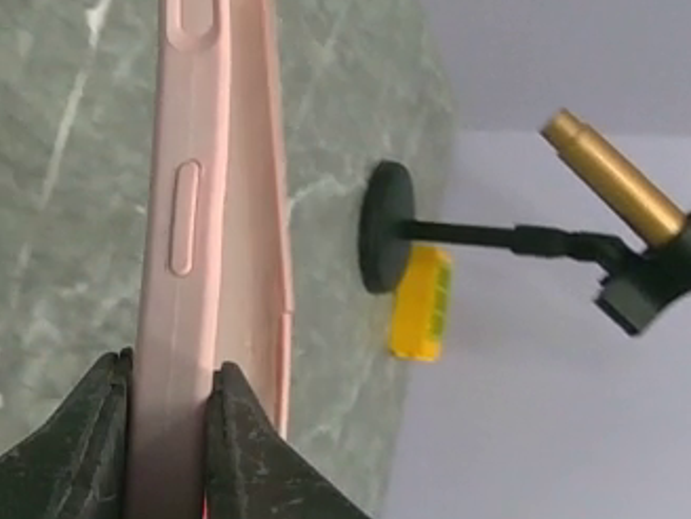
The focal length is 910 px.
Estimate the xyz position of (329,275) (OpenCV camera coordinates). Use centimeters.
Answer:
(-1.4, 1.2, 66.9)

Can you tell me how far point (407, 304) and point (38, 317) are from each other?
507mm

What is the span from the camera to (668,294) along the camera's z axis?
27.11 inches

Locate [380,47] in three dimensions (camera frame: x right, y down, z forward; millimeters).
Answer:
(25, -165, 724)

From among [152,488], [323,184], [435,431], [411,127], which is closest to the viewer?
[152,488]

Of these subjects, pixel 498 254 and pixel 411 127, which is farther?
pixel 498 254

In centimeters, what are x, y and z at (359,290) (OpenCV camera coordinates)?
(0.8, 2.5, 73.7)

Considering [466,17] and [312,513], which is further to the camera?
[466,17]

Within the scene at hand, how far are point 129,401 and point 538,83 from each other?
0.847m

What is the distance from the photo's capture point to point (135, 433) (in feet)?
0.397

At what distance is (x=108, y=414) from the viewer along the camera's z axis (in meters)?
0.111

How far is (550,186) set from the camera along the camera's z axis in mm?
986

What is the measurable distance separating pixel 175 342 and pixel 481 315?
33.03 inches

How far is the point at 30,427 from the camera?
1.160ft

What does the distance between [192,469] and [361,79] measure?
598mm

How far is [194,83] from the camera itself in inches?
5.48

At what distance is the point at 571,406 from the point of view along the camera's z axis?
897 mm

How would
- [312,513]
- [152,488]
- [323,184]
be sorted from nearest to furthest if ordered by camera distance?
[312,513]
[152,488]
[323,184]

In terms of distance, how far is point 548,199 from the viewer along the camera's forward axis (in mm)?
981

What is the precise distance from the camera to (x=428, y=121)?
0.880 m

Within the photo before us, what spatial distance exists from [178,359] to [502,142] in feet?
3.027

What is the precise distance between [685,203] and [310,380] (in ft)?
1.560

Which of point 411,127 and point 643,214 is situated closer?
point 643,214
